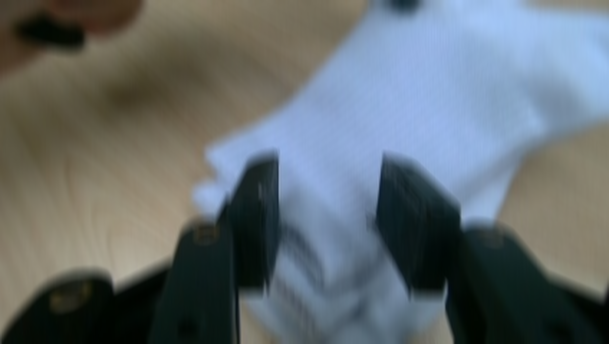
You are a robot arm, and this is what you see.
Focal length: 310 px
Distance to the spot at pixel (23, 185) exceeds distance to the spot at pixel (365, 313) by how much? That's about 4.8 cm.
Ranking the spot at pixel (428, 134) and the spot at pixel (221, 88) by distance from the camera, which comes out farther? Farther: the spot at pixel (221, 88)
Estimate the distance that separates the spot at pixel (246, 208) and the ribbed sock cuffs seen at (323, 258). Looks like 3.2 cm.
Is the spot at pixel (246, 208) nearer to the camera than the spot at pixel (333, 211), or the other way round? The spot at pixel (246, 208) is nearer the lens.
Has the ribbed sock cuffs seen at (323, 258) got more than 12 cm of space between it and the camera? no
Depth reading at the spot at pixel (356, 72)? 12.5 cm from the camera.
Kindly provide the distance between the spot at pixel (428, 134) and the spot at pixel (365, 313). That's roughly 6.1 cm.
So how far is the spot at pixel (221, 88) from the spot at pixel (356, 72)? Straight line: 7.6 cm.
